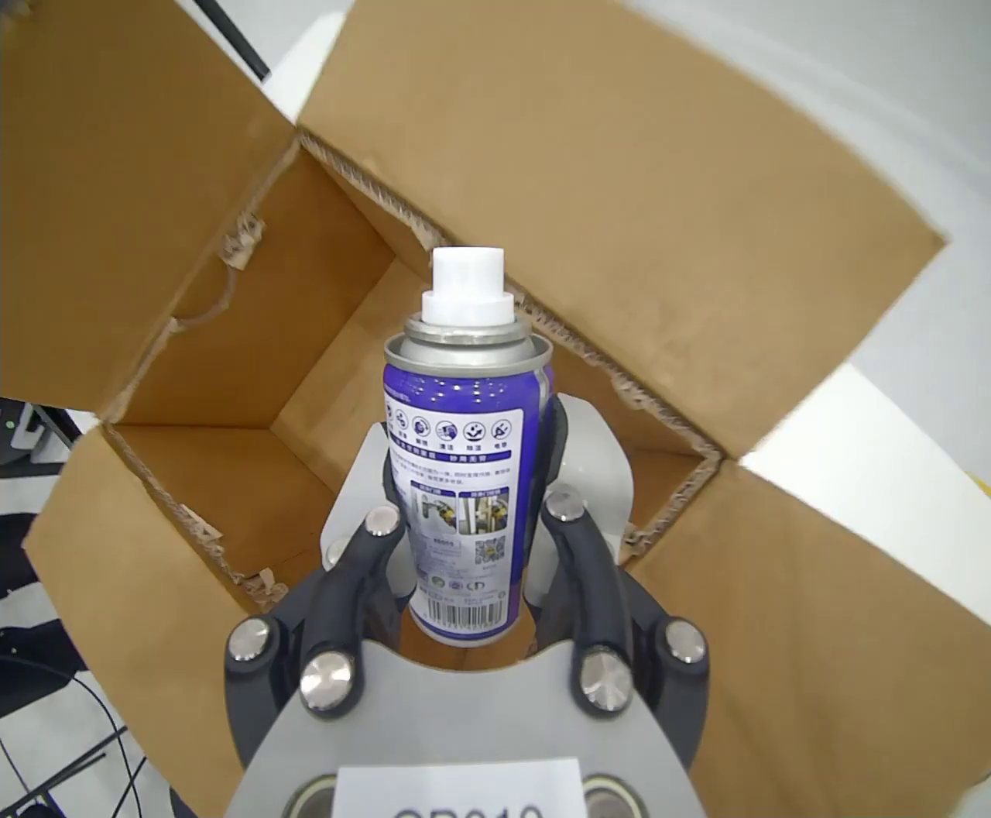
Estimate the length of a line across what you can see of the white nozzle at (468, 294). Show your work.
Actual span ≈ 1.8 cm
Opposite edges: (468, 246), (468, 327)
Apparent span = 327 - 246 = 81 px
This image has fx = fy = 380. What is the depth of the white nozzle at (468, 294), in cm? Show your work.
Distance from the camera = focal length * actual span / apparent span = 380 * 1.8 / 81 = 8.4 cm
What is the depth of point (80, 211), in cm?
16.3
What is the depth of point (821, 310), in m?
0.14
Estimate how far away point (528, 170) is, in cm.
17.5
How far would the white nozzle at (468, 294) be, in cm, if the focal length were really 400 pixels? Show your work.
Distance from the camera = focal length * actual span / apparent span = 400 * 1.8 / 81 = 8.9 cm
